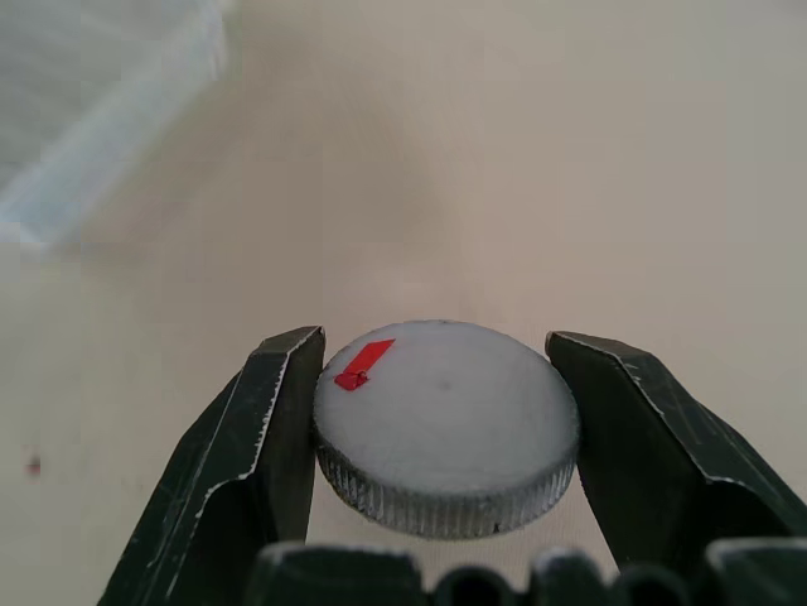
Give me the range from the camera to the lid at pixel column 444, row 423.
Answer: Approx. 0.078 meters.
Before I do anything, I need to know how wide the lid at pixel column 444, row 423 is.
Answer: Approx. 0.043 meters.
